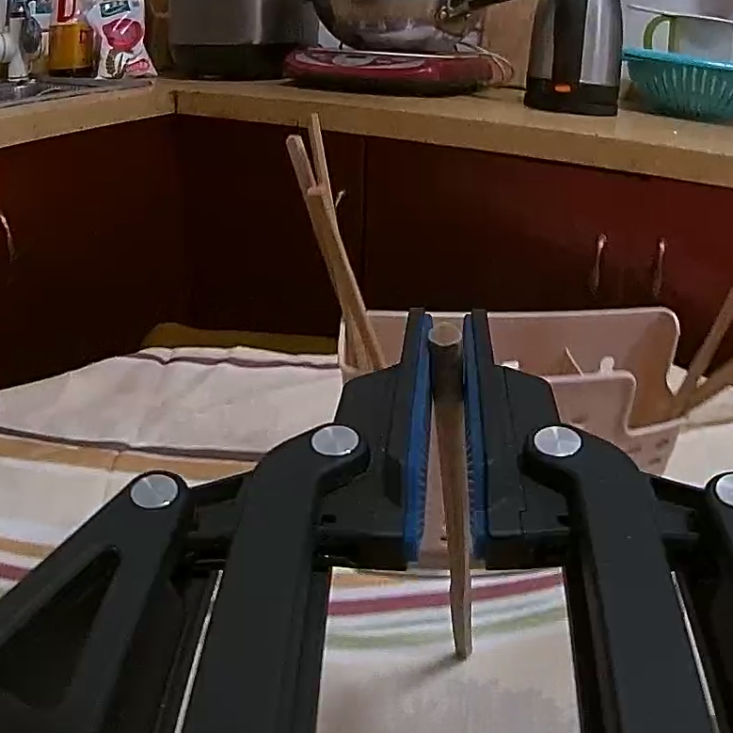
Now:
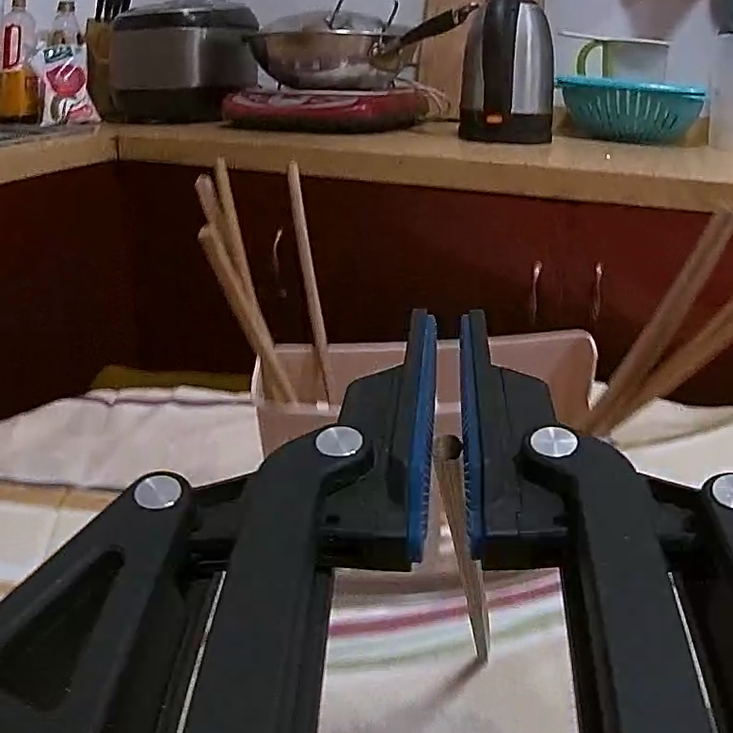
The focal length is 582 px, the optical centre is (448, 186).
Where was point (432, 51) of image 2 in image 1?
[498, 17]
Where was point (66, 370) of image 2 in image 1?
[120, 325]
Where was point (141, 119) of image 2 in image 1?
[200, 74]
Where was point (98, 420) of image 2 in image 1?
[152, 378]
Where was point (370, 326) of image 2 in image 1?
[428, 295]
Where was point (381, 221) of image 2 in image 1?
[446, 186]
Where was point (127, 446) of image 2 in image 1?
[182, 406]
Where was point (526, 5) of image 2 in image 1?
out of view
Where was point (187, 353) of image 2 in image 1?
[238, 311]
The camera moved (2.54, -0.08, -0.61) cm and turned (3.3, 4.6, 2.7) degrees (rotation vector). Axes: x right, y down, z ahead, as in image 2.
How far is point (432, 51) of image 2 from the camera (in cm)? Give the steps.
Same point in image 1: (498, 17)
Lens distortion: small
With the camera's turn undone = (498, 17) rotated by (-3.3, -4.6, -2.7) degrees = (444, 52)
Disparity in x = 444 − 432 = 12 px
Pixels from centre = 444 − 448 = -4 px
Depth = (focal length × move right − pixels from centre × move ahead) / disparity = (582 × 2.54 − (-4) × (-0.61)) / 12 = (1478.28 − 2.44) / 12 = 1475.84 / 12 = 123.0 cm
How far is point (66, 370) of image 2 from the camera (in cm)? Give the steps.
Same point in image 1: (120, 325)
Lens distortion: too large to triangulate
Depth by eye ≈ 74.0 cm
